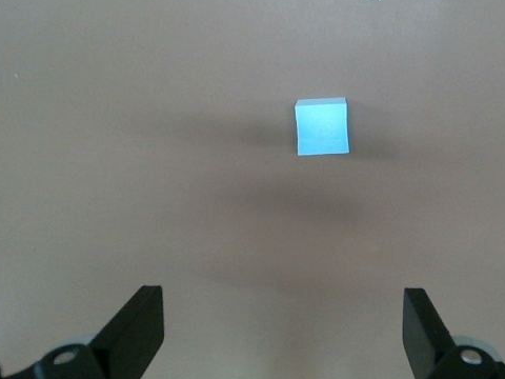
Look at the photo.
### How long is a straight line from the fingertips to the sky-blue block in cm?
Around 33.3 cm to the sky-blue block.

